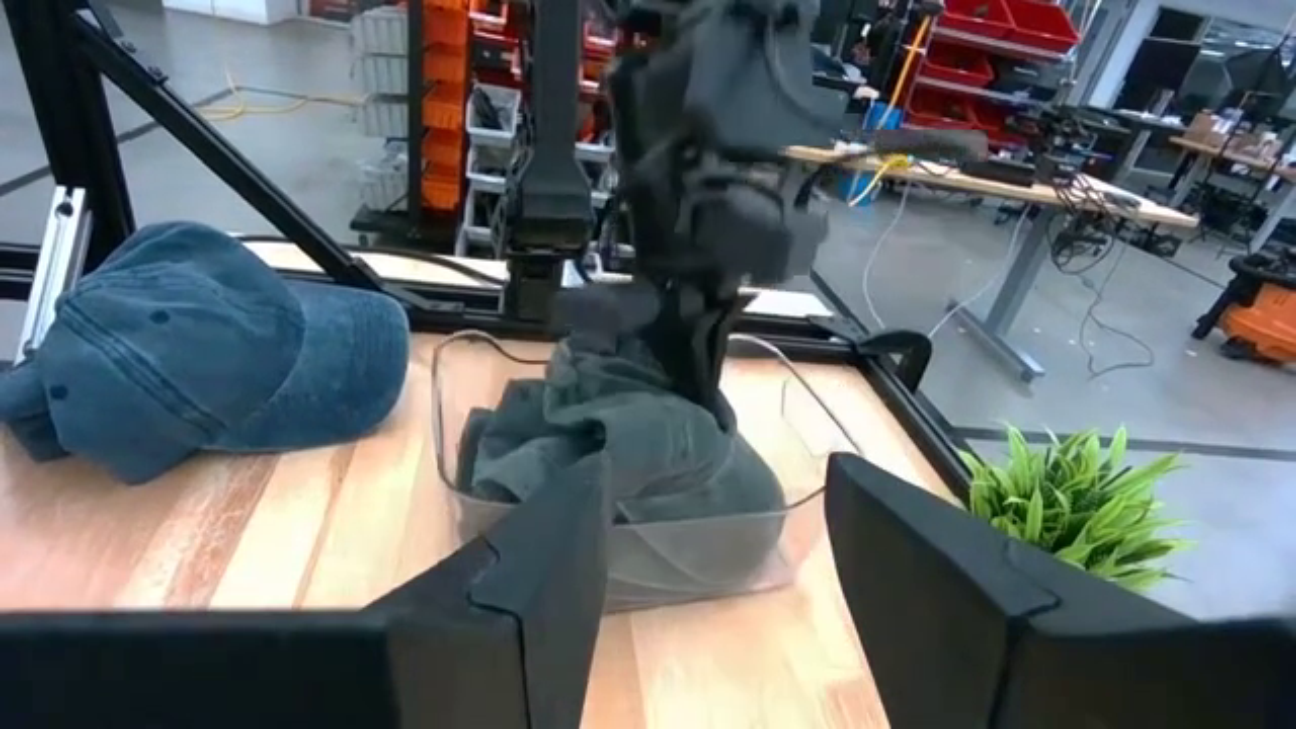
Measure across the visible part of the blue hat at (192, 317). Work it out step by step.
True span ≈ 16.6 cm
Edges: (173, 223), (219, 450)
Span in pixels = √((219 - 173)² + (450 - 223)²) = 232 px
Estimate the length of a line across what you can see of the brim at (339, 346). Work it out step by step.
True span ≈ 13.7 cm
Edges: (291, 448), (366, 291)
Span in pixels = √((366 - 291)² + (448 - 291)²) = 174 px
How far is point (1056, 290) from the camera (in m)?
3.754
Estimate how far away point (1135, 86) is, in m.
4.728
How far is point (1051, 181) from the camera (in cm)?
244.9
